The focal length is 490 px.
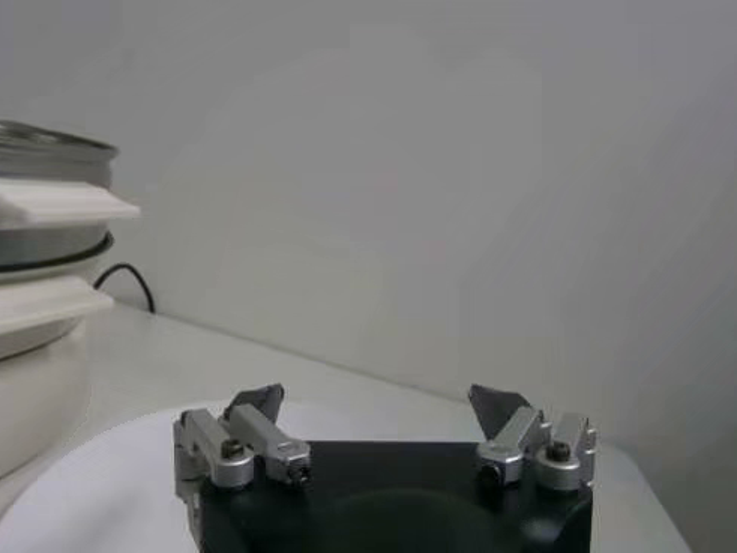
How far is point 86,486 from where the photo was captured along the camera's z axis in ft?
0.974

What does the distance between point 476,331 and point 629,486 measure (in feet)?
0.709

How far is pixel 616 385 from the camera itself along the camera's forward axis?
0.568 meters

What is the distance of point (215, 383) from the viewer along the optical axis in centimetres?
51.0

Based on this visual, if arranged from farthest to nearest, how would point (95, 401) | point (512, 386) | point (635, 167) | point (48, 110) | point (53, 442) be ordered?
point (48, 110) → point (512, 386) → point (635, 167) → point (95, 401) → point (53, 442)

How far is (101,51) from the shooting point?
24.62 inches

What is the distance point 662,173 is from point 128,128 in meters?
0.640

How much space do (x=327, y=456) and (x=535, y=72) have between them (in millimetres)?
495

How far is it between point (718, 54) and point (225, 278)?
0.596 m

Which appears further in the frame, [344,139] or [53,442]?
[344,139]

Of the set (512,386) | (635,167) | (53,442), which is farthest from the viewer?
(512,386)

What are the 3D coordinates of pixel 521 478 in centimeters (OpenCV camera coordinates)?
(4.8, 6.4, 15.5)

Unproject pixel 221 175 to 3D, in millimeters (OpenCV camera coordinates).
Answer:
(-187, -128, 619)

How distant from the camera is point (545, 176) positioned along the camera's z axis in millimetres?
543

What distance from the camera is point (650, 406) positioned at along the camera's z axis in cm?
56.5

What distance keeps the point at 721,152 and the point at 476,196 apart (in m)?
0.245

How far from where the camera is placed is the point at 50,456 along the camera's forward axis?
347 mm

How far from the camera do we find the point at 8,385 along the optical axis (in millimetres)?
290

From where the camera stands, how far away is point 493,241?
22.28 inches

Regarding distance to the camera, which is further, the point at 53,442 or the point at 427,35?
the point at 427,35

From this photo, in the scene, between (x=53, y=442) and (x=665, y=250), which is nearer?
(x=53, y=442)

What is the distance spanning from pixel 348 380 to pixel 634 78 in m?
0.448

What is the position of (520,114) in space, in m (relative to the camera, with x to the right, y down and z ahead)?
(0.164, -0.175, 0.537)
